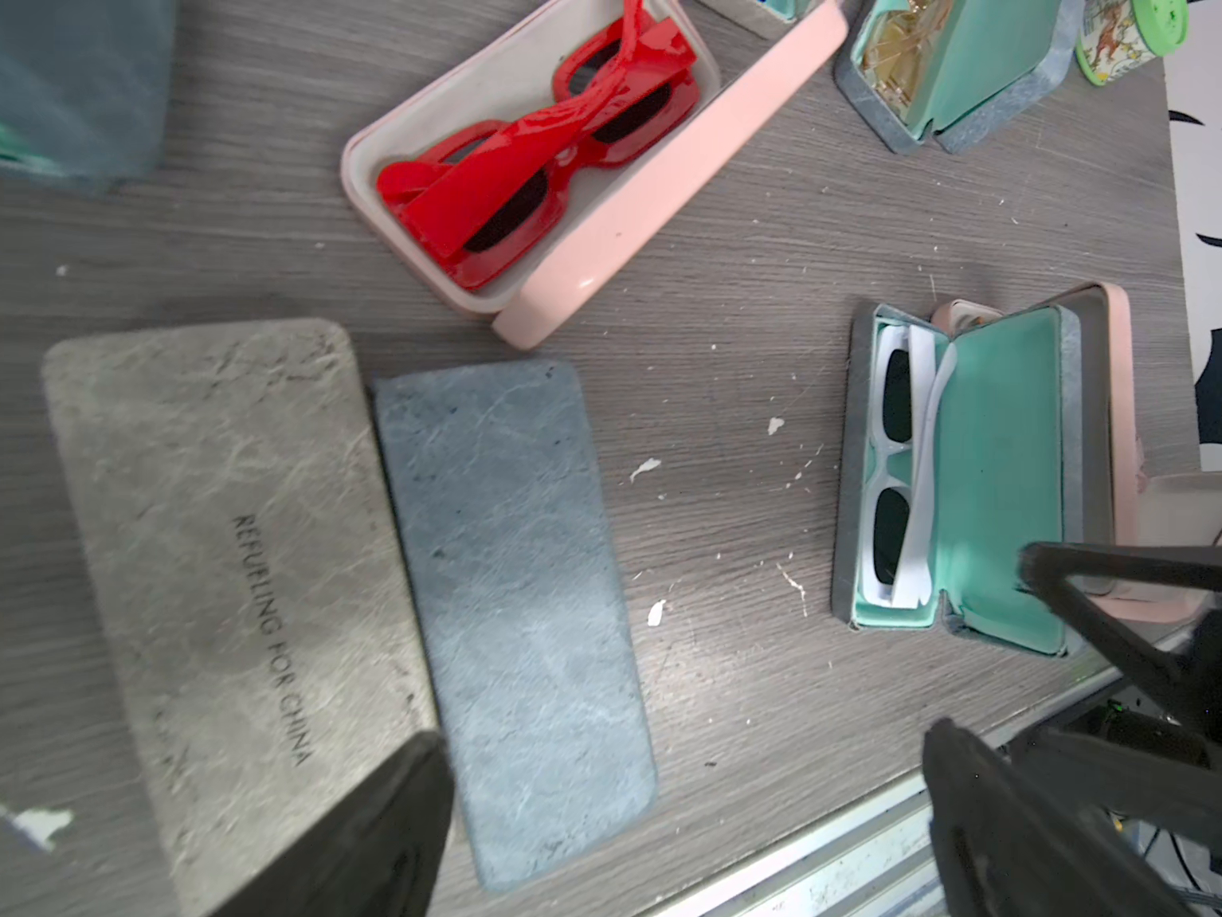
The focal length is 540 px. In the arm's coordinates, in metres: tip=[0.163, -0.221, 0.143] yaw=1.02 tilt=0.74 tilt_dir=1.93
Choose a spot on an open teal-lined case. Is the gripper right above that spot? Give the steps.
Open teal-lined case: pixel (961, 480)
Going straight down, the gripper lands at: (539, 650)
Gap right in the picture ≈ 0.235 m
Gap up in the picture ≈ 0.060 m
Picture right, in the arm's axes = (cos(yaw), sin(yaw)) = (cos(1.02), sin(1.02)) = (0.523, 0.852)
Picture up, in the arm's axes = (-sin(yaw), cos(yaw)) = (-0.852, 0.523)
Move = gap right × picture right + gap up × picture up = 0.235 × (0.523, 0.852) + 0.060 × (-0.852, 0.523) = (0.072, 0.232) m
Goal = tip + move = (0.163, -0.221) + (0.072, 0.232) = (0.235, 0.011) m
Length of the move = √(0.072² + 0.232²) = 0.243 m
Lined up (within 0.02 m)? 0.243 ≥ 0.02, so no
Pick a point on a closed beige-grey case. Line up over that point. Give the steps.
Closed beige-grey case: pixel (233, 578)
Going straight down, the gripper lands at: (539, 650)
Gap right in the picture ≈ -0.080 m
Gap up in the picture ≈ 0.026 m
Picture right, in the arm's axes = (cos(yaw), sin(yaw)) = (cos(1.02), sin(1.02)) = (0.523, 0.852)
Picture up, in the arm's axes = (-sin(yaw), cos(yaw)) = (-0.852, 0.523)
Move = gap right × picture right + gap up × picture up = -0.080 × (0.523, 0.852) + 0.026 × (-0.852, 0.523) = (-0.064, -0.055) m
Goal = tip + move = (0.163, -0.221) + (-0.064, -0.055) = (0.099, -0.276) m
Length of the move = √((-0.064)² + (-0.055)²) = 0.084 m
Already lined up (within 0.02 m)? 0.084 ≥ 0.02, so no
